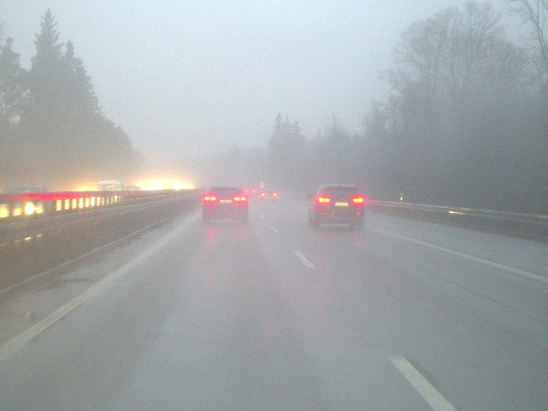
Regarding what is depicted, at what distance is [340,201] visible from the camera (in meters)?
41.9

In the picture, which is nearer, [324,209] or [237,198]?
[324,209]

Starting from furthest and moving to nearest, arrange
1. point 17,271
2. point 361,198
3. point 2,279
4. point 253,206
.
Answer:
point 253,206 > point 361,198 > point 17,271 > point 2,279

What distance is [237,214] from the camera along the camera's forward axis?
46.1m

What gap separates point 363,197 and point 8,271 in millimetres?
25382

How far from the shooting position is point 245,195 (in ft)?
151

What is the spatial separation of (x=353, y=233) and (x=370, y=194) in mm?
1544

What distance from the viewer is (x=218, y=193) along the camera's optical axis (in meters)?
46.0

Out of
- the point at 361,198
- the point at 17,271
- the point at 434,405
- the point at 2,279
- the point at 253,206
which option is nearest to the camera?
the point at 434,405

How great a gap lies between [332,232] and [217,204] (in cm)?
610

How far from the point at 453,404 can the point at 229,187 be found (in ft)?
124

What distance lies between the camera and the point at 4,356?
1058cm

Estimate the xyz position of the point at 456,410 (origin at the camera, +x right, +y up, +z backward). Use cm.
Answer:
(127, -142, -820)

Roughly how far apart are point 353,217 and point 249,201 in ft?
18.0

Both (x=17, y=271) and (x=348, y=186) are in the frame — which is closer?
(x=17, y=271)

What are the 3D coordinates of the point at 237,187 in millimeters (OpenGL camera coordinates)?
(-1425, 698, -46023)

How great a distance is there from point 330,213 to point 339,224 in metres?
0.50

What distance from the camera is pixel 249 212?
151 feet

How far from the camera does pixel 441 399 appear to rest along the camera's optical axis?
8709mm

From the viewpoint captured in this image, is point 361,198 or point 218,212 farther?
point 218,212

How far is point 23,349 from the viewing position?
431 inches

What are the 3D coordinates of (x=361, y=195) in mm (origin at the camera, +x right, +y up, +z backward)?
(3122, 371, -41871)

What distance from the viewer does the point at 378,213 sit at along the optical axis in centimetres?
4197
